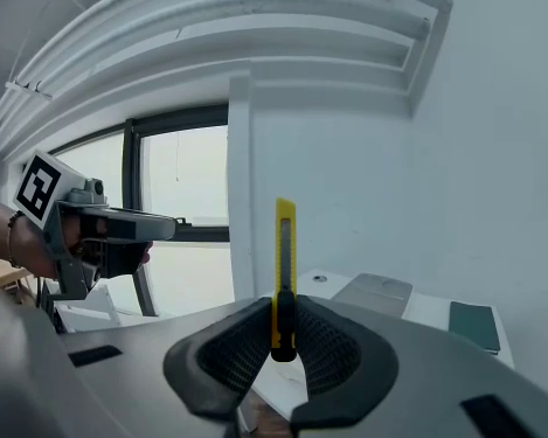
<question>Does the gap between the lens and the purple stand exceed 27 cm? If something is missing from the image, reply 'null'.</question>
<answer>null</answer>
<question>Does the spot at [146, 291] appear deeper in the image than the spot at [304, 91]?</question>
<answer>yes</answer>
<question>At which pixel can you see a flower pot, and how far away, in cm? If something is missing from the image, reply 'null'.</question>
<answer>null</answer>
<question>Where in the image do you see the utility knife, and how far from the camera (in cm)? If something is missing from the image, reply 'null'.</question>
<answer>[284, 251], 11 cm</answer>
